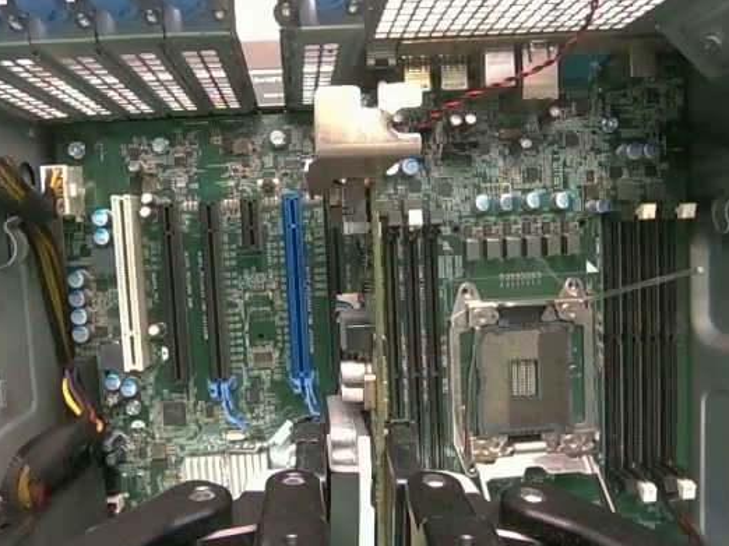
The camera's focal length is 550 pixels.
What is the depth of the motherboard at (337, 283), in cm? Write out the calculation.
Actual span: about 31.5 cm
Edge pixels: (70, 275), (683, 294)
Span in the image = sqrt((683 - 70)^2 + (294 - 275)^2) = 613 px
Distance from the camera = focal length * actual span / span in the image = 550 * 31.5 / 613 = 28.3 cm
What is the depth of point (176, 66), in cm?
19.4
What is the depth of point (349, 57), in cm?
19.9
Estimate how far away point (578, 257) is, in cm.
28.3
